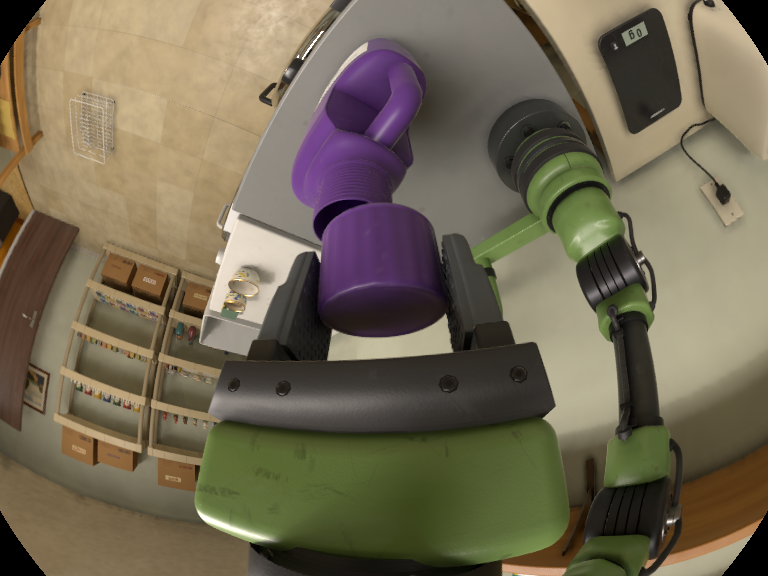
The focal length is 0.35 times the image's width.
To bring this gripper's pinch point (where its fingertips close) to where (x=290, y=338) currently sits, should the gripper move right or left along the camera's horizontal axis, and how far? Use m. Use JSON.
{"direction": "left", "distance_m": 0.032}

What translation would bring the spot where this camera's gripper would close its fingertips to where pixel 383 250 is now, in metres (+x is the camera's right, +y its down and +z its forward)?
(0.000, -0.006, -0.034)

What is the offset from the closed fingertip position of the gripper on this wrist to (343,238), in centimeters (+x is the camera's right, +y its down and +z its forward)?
(-1.6, -1.2, -2.6)

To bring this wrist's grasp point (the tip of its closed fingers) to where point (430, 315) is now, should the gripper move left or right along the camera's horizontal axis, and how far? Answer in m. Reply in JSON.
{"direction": "right", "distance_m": 0.021}

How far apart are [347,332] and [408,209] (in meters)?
0.07

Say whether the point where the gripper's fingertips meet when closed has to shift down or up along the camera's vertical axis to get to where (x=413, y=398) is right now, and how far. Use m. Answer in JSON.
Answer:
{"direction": "down", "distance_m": 0.033}

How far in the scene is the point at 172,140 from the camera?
1.00 metres

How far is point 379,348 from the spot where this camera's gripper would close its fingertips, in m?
0.85

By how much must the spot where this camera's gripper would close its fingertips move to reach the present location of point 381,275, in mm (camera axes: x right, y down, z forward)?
(-1, 3, -39)

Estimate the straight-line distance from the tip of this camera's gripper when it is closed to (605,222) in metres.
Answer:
0.28

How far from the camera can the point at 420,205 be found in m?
0.52

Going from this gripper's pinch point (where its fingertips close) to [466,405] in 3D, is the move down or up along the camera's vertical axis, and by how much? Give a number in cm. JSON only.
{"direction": "down", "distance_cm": 3.4}

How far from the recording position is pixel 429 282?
97mm

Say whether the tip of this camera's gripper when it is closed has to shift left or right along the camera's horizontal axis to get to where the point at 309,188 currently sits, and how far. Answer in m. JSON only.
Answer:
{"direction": "left", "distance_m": 0.060}

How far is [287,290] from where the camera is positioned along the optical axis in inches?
4.06

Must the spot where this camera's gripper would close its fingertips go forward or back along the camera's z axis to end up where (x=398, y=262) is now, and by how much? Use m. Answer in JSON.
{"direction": "back", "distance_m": 0.036}

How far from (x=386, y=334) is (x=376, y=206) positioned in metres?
0.06

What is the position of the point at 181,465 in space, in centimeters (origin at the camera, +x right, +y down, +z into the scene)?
(-167.1, 146.4, 140.7)

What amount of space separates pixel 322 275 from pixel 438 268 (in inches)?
1.88

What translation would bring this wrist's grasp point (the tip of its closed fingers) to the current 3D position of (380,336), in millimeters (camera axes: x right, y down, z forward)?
(-2, 33, 5)
